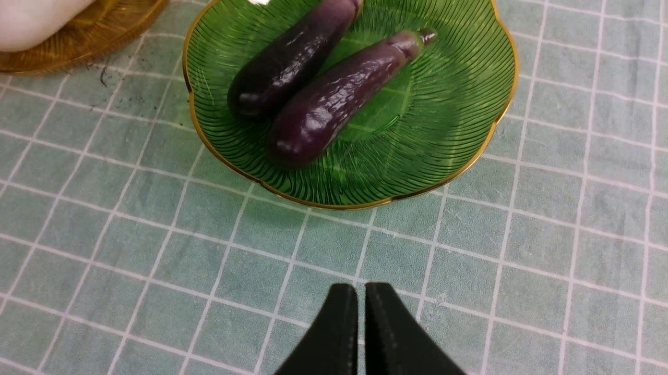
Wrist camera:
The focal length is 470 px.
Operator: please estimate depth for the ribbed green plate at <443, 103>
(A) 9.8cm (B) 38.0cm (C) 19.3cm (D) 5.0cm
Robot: B
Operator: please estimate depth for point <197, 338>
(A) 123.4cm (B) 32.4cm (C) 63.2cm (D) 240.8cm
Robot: B
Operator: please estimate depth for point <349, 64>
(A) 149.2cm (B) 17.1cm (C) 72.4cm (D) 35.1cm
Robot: D
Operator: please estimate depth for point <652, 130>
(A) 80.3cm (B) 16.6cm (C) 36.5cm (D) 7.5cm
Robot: C
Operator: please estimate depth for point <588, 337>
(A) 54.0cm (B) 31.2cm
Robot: B
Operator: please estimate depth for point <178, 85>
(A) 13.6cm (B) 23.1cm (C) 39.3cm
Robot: C
